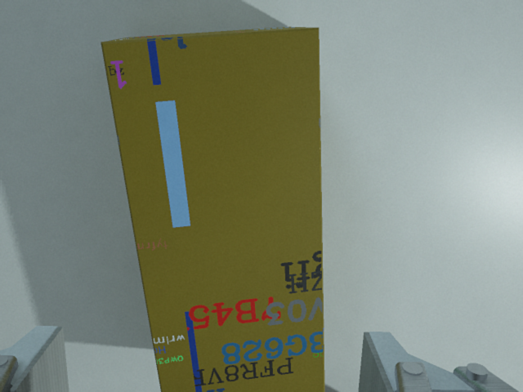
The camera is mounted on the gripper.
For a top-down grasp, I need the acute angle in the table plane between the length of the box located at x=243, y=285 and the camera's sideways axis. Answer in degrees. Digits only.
87
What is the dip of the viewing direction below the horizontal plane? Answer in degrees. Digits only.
69
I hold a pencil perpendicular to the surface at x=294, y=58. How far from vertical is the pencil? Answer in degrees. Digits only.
0
